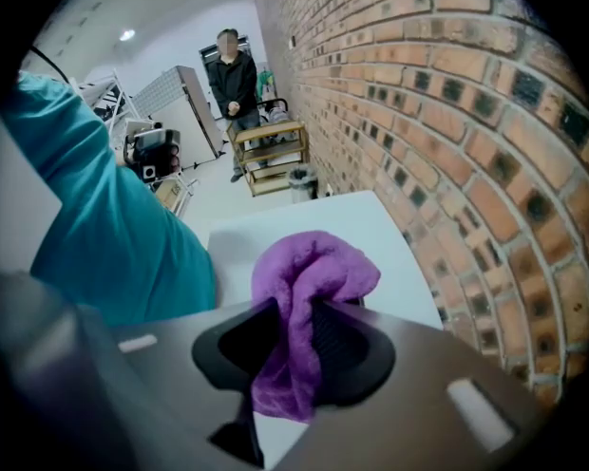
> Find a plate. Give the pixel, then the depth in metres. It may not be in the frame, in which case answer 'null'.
null
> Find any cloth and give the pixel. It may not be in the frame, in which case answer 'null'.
(307, 277)
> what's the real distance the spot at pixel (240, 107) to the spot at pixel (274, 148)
I get 0.552 m.
